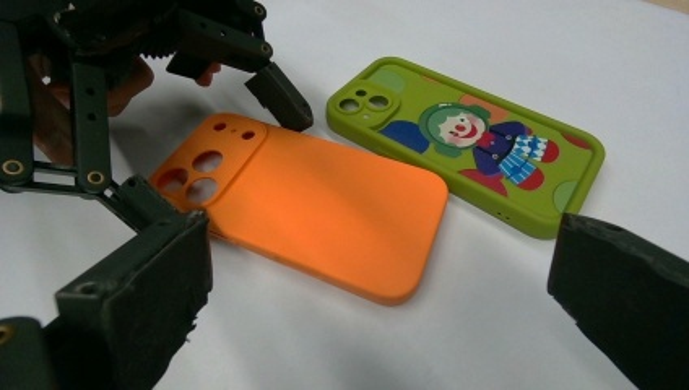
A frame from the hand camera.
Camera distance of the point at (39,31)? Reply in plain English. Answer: I'd say 133 millimetres.
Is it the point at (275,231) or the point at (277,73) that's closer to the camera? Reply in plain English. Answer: The closer one is the point at (275,231).
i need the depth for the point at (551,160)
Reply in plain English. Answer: Maybe 190 millimetres.
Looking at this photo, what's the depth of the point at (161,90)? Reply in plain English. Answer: Maybe 259 millimetres.
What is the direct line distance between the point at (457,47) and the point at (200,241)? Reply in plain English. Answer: Estimated: 266 millimetres.
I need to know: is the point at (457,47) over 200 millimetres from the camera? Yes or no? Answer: yes
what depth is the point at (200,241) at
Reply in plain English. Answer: Roughly 72 millimetres from the viewpoint.
